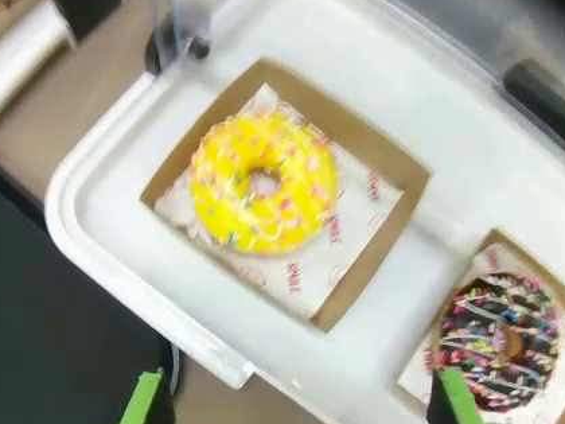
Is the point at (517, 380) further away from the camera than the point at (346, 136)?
No.

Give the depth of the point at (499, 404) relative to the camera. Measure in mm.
272 mm.

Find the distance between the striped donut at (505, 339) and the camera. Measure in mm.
280 mm.

